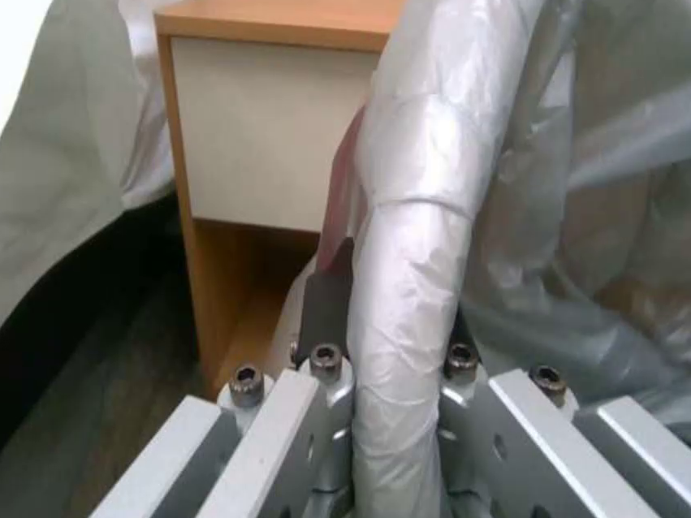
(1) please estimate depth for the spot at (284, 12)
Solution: around 38.8 cm
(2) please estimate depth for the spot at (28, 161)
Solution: around 21.8 cm
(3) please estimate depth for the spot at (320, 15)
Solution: around 37.9 cm
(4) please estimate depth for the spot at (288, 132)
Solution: around 38.6 cm
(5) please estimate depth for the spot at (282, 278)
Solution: around 71.6 cm
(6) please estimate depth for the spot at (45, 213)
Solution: around 25.2 cm
